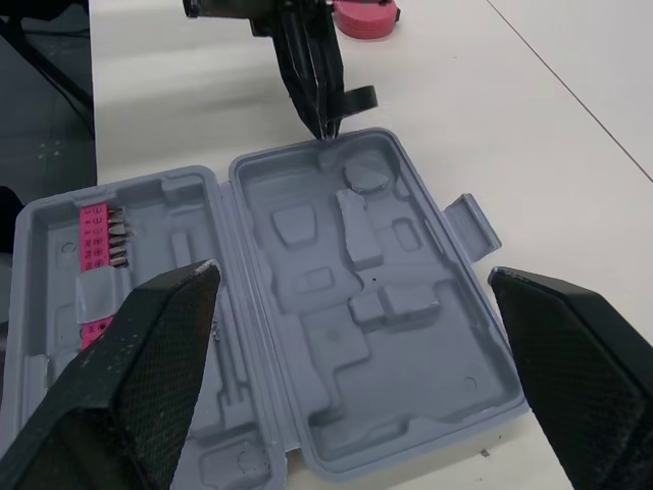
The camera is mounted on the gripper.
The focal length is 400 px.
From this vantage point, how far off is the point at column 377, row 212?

25.8 cm.

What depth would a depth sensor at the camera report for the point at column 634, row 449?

5.9 cm.

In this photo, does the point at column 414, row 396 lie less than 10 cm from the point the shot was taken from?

No.

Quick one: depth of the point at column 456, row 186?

28.4 cm.

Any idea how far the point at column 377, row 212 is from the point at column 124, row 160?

18.6 cm.

